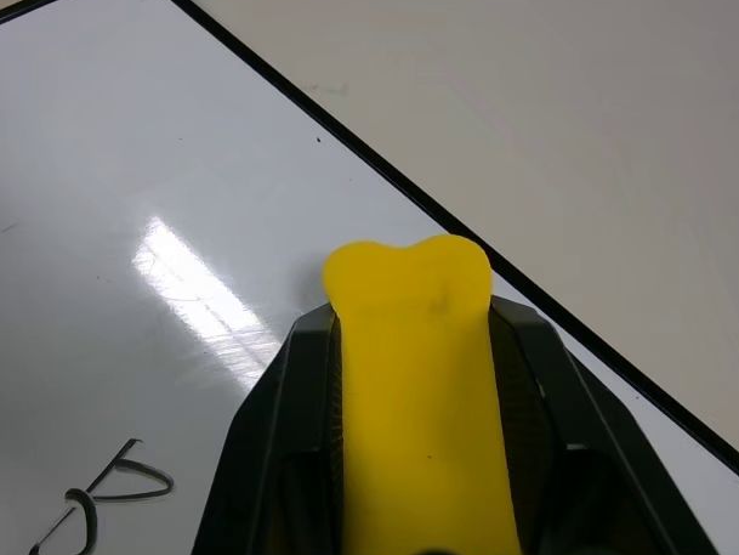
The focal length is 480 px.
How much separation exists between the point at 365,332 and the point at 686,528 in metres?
0.06

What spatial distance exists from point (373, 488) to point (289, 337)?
29mm

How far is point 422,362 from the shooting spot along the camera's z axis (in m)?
0.09

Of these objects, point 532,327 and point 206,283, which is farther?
point 206,283

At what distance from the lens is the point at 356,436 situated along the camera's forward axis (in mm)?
85

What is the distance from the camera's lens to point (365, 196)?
0.12m

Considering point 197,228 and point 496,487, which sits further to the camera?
point 197,228

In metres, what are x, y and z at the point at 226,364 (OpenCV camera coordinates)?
(-0.032, 0.020, 0.108)

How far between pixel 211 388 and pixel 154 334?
0.061ft

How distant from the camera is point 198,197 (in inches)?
4.74

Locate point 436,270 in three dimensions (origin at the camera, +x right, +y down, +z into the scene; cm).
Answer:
(1.3, -0.1, 9.6)

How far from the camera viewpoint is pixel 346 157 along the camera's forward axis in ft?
0.41

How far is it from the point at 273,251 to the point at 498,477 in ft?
0.23

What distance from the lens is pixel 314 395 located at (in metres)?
0.07

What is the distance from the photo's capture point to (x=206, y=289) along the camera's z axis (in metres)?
0.11

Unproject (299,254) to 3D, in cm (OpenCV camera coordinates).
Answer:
(-1.7, -0.6, 11.6)

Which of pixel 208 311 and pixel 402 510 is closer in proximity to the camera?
pixel 402 510

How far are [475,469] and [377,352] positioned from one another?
2.6cm

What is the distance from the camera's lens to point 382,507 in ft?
0.26

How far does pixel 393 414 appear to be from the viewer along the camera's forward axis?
0.09m
